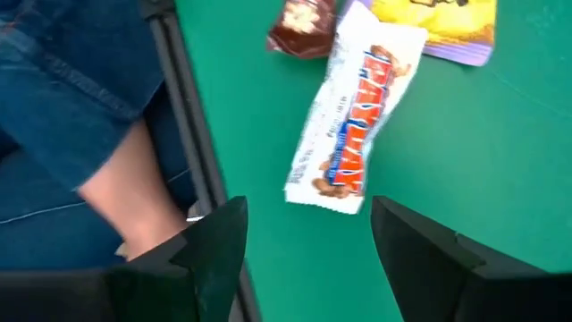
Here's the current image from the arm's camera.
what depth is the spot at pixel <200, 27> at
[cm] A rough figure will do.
19
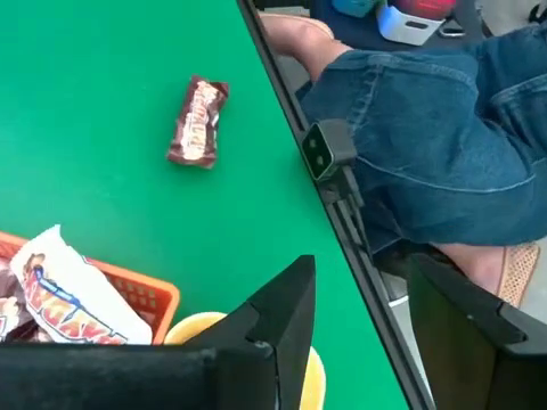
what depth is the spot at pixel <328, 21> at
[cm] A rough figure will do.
85
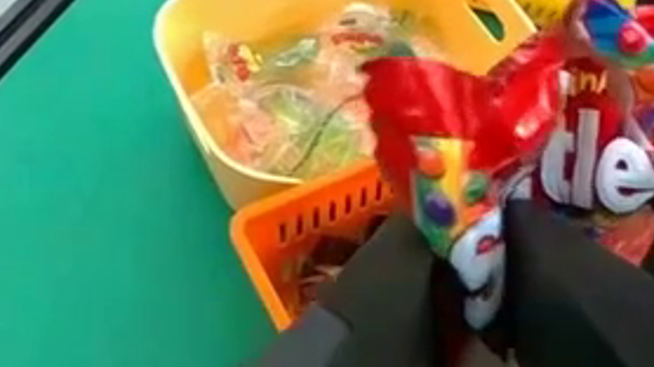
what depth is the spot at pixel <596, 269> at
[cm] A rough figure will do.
8
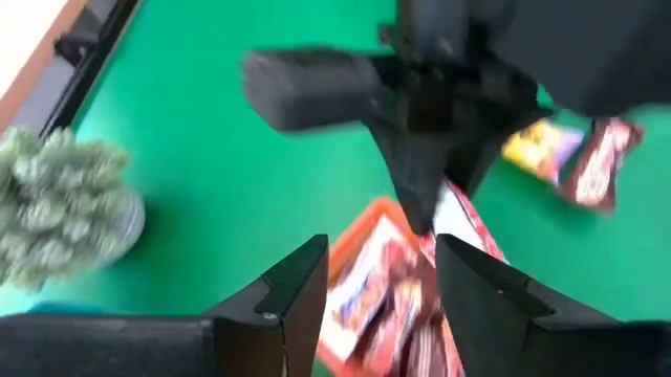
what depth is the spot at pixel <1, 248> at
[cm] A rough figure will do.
25
